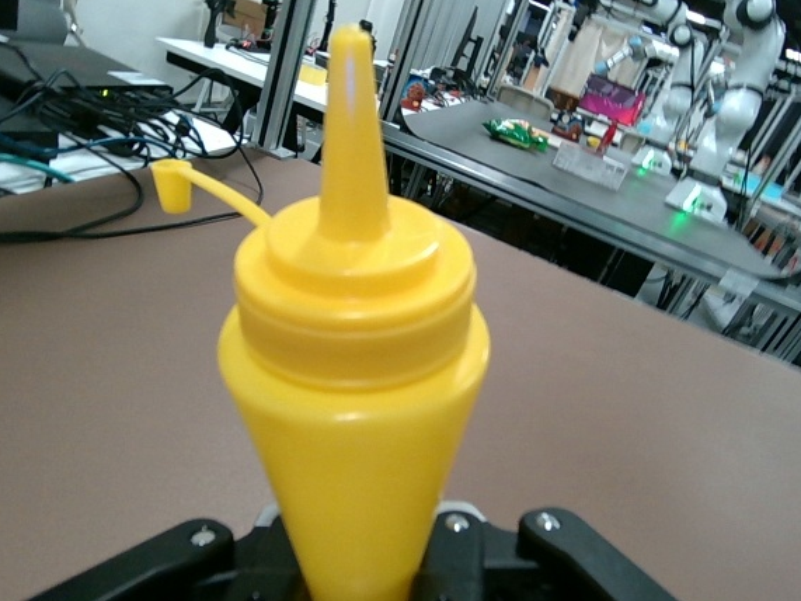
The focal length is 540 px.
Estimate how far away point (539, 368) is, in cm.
54.2
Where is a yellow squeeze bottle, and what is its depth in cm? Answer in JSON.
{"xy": [354, 344], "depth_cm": 6.6}
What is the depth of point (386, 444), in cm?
7.1
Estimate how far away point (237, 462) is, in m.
0.322
